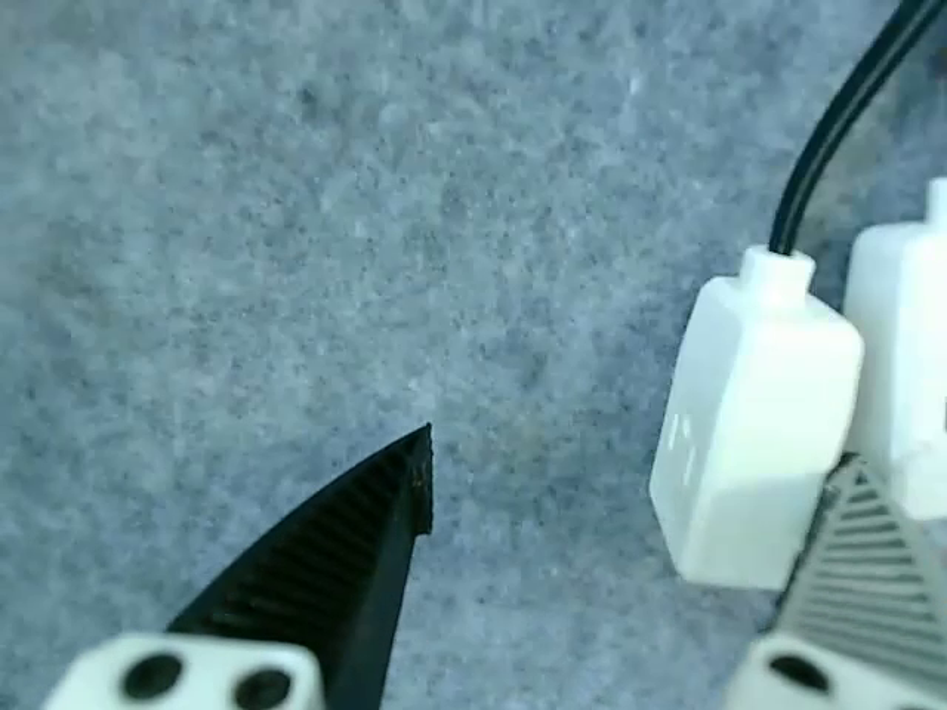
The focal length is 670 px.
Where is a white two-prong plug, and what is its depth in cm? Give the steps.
Position in the image: (761, 403)
Edges: (720, 584), (793, 256)
Span in pixels = sqrt((793 - 720)^2 + (584 - 256)^2) = 336 px
Actual span ≈ 5.6 cm
Distance from the camera = focal length * actual span / span in pixels = 670 * 5.6 / 336 = 11.2 cm
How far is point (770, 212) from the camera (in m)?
0.114
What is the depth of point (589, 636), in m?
0.155
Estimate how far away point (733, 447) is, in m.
0.107
